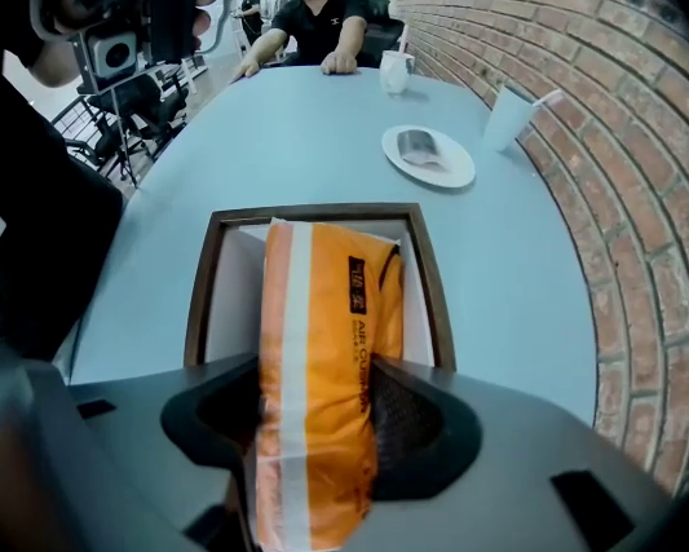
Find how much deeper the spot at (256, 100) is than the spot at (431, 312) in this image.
232 mm

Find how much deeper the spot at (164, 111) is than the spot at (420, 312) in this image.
924 mm

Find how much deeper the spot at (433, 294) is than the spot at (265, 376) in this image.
24 mm

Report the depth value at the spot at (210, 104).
325 mm

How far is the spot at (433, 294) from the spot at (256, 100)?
537 mm

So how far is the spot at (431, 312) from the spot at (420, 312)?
5 mm

